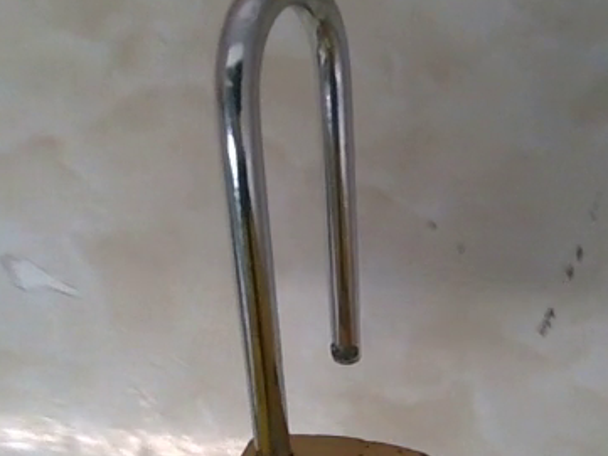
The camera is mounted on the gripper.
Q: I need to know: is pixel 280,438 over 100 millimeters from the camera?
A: No
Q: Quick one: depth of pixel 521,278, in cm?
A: Looks like 14 centimeters.
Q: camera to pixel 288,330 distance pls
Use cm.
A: It's 15 centimeters away.
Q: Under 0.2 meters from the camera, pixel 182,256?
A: Yes
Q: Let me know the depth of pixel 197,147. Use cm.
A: Depth: 14 centimeters.
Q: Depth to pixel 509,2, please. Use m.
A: The depth is 0.13 meters.
